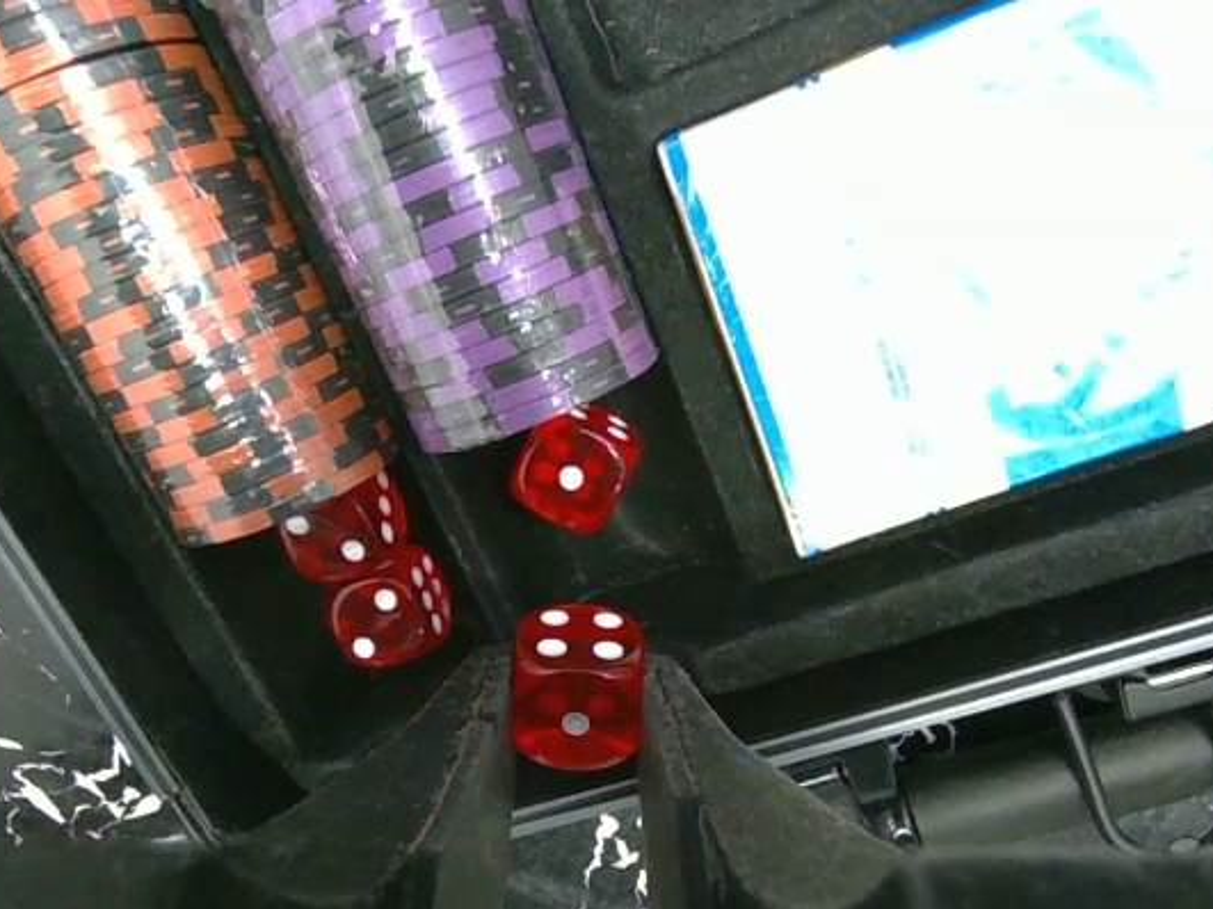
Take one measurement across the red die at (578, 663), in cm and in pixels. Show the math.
Real span ≈ 2.4 cm
Edges: (574, 771), (581, 604)
Span in pixels = √((581 − 574)² + (771 − 604)²) = 167 px
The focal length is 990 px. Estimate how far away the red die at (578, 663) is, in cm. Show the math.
Depth = focal length × real span / span in pixels = 990 × 2.4 / 167 = 14.2 cm
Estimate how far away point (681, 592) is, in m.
0.174
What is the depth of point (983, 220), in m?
0.134
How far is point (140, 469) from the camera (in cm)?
15.3
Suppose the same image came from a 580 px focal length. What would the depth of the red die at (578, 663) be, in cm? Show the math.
Depth = focal length × real span / span in pixels = 580 × 2.4 / 167 = 8.3 cm
